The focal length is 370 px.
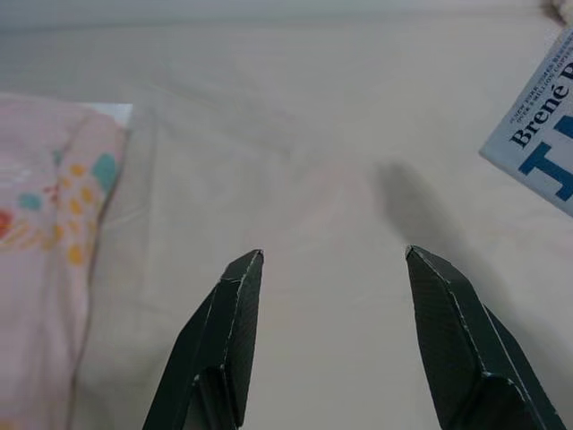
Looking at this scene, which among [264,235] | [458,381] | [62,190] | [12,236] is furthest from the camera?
[264,235]

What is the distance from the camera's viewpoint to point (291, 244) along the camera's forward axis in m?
0.387

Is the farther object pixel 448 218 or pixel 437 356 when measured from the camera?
pixel 448 218

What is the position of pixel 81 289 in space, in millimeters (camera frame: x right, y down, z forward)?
(-173, 61, 300)

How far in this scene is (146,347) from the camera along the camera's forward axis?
12.53 inches

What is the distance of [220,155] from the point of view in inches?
18.91

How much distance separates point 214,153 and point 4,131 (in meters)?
0.220

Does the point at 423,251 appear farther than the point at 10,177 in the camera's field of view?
No

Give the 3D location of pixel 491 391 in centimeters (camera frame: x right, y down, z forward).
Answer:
(3.7, 3.2, 6.7)

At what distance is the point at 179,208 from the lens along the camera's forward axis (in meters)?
0.424

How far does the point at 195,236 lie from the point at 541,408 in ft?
1.200

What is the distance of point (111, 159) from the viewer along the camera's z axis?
0.405 meters

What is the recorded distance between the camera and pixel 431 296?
9.0 centimetres

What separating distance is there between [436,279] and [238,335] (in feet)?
0.159

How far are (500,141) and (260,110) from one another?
0.342 metres

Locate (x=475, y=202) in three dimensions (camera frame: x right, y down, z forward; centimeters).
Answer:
(21.1, -1.6, 41.6)

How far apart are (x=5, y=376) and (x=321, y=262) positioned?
0.258 metres

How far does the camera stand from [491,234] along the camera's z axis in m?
0.386

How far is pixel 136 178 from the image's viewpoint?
1.496 feet

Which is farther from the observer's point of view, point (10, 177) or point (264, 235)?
point (264, 235)

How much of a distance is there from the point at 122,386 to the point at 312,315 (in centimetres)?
16.9

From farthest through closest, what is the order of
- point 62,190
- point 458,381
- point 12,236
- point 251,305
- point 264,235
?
1. point 264,235
2. point 62,190
3. point 12,236
4. point 251,305
5. point 458,381

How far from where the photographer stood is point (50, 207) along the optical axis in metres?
0.299
